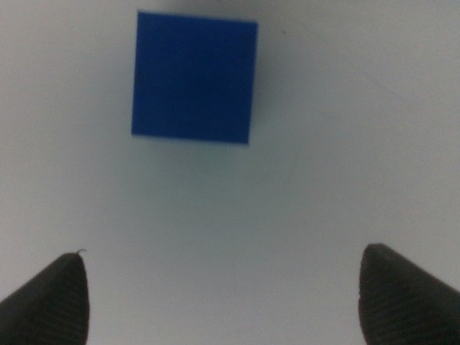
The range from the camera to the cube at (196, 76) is 179mm.
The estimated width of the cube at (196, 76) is 48mm.
